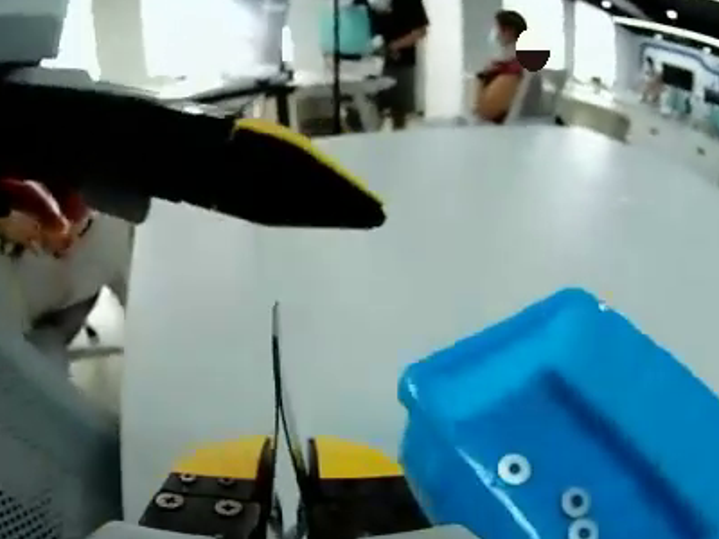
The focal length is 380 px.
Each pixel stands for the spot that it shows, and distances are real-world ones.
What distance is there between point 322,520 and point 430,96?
170.39 inches

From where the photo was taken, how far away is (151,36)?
2927mm

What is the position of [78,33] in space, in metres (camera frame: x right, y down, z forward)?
(-2.785, -2.478, 2.557)

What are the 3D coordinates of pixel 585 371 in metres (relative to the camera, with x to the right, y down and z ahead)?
(0.126, 0.056, 0.178)

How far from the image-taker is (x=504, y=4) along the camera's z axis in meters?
3.033

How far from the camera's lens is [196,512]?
0.058 meters

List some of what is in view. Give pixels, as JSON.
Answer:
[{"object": "blue container", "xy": [455, 417]}, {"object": "tweezers", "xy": [277, 390]}]

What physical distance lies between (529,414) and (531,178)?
42.4 centimetres

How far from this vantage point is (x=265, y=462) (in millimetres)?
84

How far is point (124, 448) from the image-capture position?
0.148 m

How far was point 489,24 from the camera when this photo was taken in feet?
10.203

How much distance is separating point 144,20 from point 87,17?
67.0cm

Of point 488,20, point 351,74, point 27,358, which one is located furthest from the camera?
point 488,20

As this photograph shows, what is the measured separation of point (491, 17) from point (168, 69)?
338.8cm

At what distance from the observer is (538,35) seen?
4.005m

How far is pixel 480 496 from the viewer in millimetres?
106

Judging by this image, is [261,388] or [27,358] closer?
[27,358]

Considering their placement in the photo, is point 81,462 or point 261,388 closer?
point 81,462
